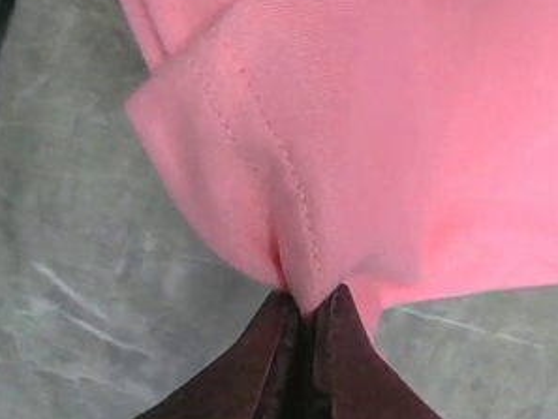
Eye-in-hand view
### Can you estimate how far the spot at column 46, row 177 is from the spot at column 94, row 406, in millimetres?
70 millimetres

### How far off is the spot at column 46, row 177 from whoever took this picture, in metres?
0.190 metres

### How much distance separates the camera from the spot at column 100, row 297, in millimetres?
204 millimetres

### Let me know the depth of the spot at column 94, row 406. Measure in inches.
8.5 inches

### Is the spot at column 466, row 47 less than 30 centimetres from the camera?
yes

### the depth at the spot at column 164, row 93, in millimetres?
140 millimetres

